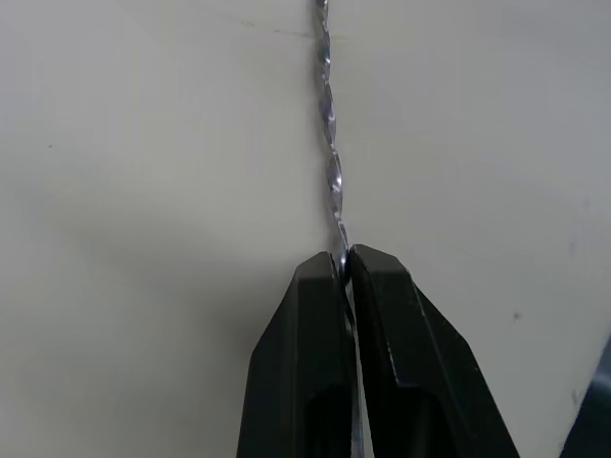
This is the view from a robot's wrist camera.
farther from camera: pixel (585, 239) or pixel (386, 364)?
pixel (585, 239)

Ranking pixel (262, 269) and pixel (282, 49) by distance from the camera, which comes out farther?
pixel (282, 49)

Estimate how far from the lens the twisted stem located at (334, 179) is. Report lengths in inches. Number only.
4.4

